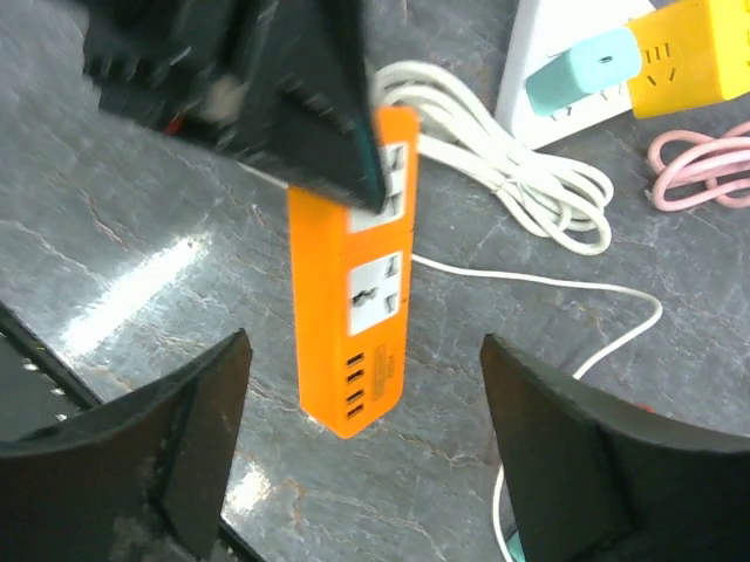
**Question:** If the arm reached for the image centre instead of the teal plug near 581,64, which way would it be off from the teal plug near 581,64, left or right?
**Answer:** left

**Question:** Should a hand pushing the teal plug near 581,64 toward the gripper rest on its right side, camera's view?
**Answer:** yes

**Question:** Which is safer from a crop that removes the top part of the photo, the white coil near 516,164 or the teal plug near 581,64?
**Answer:** the white coil

